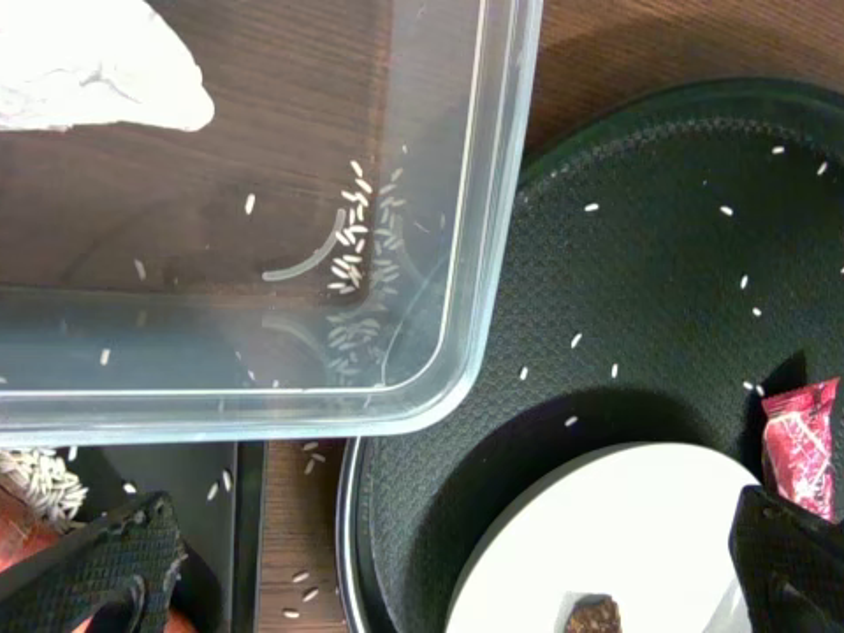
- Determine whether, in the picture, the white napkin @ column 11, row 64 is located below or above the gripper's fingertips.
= above
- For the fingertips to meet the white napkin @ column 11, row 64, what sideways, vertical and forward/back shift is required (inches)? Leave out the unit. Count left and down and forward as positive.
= (5.1, -2.6, 4.3)
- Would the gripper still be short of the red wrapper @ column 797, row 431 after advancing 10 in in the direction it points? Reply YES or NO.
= NO
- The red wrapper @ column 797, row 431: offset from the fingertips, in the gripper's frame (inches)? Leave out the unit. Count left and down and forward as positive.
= (-6.9, 4.3, 6.6)
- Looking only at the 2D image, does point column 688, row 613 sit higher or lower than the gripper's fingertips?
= lower
